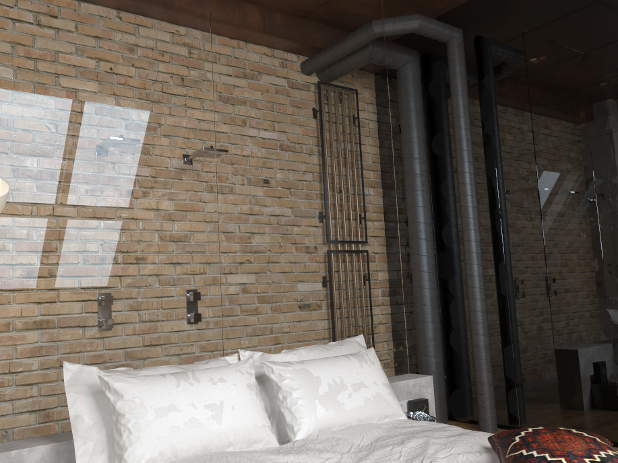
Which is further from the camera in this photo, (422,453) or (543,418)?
(543,418)

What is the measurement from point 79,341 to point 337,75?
2.34 meters

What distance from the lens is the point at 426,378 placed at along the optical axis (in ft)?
12.6

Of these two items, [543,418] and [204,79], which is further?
[543,418]

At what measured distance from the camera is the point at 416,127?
16.3 ft

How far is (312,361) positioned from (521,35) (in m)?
3.00

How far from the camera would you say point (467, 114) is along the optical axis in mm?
4582

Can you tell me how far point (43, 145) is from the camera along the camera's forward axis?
281cm

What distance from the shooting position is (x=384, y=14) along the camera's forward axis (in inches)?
197

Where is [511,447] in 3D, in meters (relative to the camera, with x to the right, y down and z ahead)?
(0.68, 0.72, 2.00)

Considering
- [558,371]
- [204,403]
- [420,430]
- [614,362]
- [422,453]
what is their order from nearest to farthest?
[422,453] → [204,403] → [420,430] → [614,362] → [558,371]

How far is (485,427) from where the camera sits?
4319 millimetres

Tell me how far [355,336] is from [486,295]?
4.49 feet

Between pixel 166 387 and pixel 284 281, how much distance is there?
47.4 inches

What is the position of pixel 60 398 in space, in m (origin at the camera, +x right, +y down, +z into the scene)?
(-1.13, 0.76, 2.71)

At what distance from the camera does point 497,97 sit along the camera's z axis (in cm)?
459

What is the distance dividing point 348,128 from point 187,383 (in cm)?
212

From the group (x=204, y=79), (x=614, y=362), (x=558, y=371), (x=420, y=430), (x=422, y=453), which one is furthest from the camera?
(x=558, y=371)

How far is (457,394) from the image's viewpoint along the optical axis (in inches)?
190

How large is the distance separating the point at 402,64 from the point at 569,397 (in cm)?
288

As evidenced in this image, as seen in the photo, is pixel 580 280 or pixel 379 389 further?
pixel 580 280

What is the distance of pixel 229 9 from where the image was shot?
3534mm

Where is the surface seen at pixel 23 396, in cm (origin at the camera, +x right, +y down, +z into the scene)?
(-125, 72, 263)
